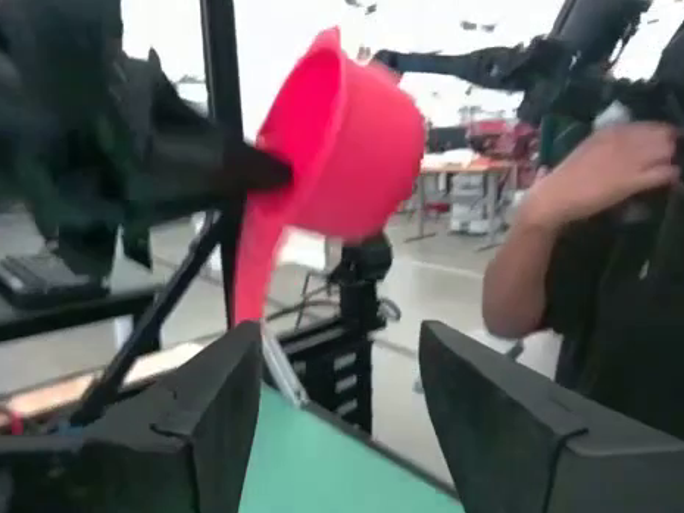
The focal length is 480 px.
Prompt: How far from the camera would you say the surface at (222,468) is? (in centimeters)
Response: 7

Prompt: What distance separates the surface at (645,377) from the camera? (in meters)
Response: 0.64

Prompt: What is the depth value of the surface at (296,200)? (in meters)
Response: 0.19

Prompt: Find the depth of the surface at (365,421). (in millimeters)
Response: 829

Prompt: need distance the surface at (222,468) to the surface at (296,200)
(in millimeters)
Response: 130

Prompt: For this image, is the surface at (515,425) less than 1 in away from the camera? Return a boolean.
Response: false

